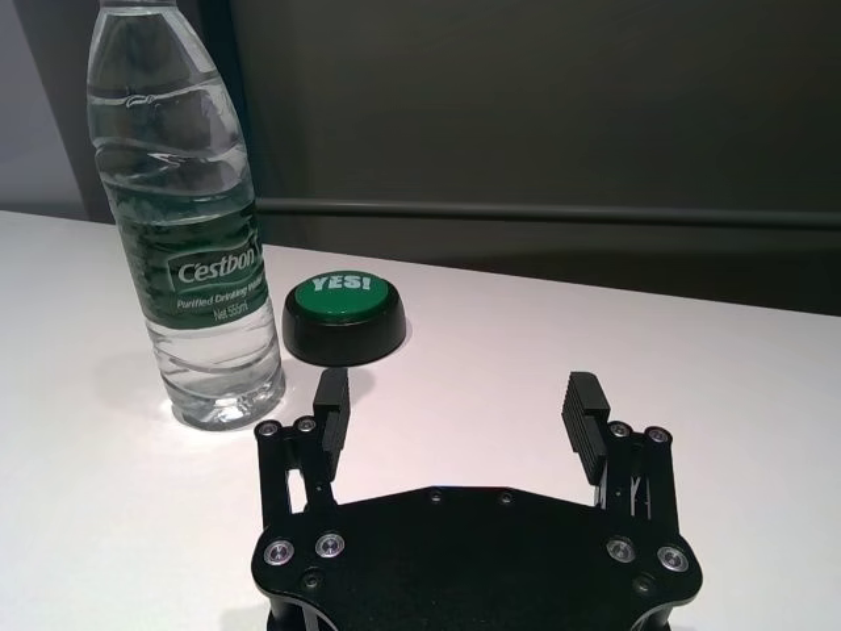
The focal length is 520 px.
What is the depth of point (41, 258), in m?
0.477
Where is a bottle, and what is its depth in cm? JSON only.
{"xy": [162, 117], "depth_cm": 19.6}
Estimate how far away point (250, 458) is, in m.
0.261
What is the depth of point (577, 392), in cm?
16.3
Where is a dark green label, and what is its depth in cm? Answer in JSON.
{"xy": [197, 272], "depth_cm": 22.7}
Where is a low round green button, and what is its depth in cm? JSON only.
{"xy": [348, 295], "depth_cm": 32.9}
